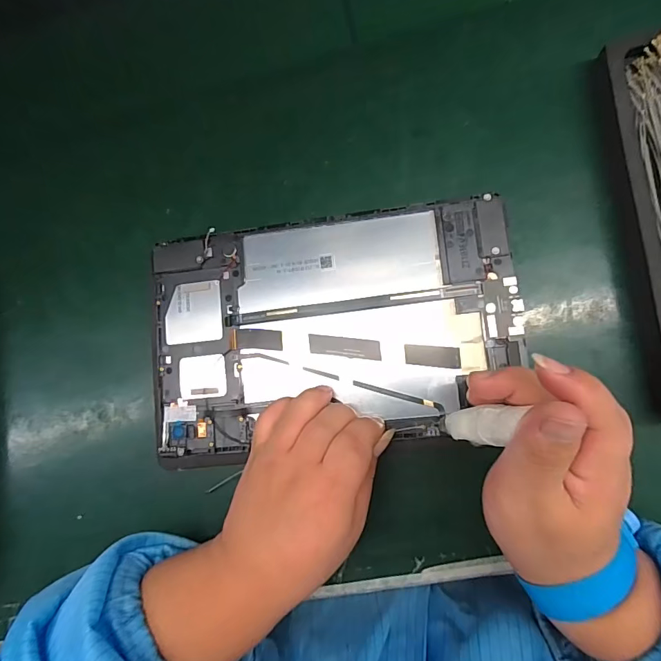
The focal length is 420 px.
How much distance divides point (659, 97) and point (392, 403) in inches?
10.12

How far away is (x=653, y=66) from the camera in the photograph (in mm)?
267

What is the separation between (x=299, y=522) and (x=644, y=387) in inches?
9.02

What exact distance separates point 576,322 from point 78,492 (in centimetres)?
37.2

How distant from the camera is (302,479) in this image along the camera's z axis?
22.0 centimetres

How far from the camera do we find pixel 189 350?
289mm

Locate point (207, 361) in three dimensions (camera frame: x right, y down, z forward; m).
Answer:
(-0.084, 0.021, 0.284)

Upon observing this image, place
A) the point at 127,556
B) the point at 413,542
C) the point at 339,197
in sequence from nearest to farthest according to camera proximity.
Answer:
the point at 127,556 → the point at 413,542 → the point at 339,197

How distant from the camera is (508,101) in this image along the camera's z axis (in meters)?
0.293

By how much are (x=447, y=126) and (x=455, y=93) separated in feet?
0.081

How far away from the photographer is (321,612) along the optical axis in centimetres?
27.3

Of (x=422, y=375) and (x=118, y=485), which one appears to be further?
(x=118, y=485)

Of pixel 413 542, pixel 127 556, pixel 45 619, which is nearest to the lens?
pixel 45 619

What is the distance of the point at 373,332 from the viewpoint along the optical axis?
270mm

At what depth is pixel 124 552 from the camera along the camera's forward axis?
243mm

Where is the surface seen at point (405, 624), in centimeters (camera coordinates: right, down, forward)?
(4.6, 17.9, 25.5)

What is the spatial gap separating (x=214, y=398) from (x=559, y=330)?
0.234 metres

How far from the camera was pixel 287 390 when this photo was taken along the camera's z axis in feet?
0.897

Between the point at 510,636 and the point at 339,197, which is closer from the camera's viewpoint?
the point at 510,636

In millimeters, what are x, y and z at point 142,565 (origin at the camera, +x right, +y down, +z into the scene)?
(-110, 137, 245)

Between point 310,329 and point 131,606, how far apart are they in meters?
0.178

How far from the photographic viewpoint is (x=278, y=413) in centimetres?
25.0

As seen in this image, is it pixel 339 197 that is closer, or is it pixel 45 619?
pixel 45 619
